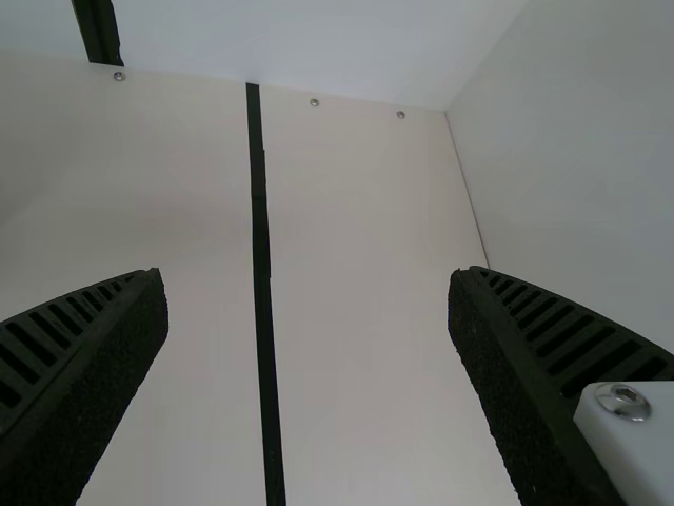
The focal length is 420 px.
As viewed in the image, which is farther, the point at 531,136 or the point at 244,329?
the point at 531,136

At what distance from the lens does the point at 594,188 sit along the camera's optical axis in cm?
43.0

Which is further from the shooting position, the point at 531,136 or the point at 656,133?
the point at 531,136

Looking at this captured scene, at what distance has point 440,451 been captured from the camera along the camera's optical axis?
0.440 m

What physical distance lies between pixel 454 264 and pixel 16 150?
0.531 meters

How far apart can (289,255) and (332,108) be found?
254mm

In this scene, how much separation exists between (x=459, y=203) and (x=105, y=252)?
0.463 meters

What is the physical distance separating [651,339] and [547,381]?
39.6 centimetres

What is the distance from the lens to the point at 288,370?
428 mm

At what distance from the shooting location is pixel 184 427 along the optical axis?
1.237ft

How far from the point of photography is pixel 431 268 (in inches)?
21.29

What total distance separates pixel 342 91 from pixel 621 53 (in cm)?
35.0

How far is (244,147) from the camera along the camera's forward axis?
532mm

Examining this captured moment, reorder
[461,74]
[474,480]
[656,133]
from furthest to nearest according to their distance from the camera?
1. [461,74]
2. [474,480]
3. [656,133]

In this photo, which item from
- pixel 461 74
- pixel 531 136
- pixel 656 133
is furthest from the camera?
pixel 461 74

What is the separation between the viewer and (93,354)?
78mm

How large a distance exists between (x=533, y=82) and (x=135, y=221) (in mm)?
500

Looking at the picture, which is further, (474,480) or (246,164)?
(246,164)

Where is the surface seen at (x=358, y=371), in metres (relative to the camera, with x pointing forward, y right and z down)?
(0.451, 0.023, 0.130)

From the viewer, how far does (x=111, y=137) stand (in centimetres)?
48.1

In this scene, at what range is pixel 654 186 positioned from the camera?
37.3cm

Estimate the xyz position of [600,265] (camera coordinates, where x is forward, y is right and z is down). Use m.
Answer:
(0.422, 0.271, 0.013)

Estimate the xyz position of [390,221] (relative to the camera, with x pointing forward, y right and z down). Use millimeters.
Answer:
(552, 70, -40)
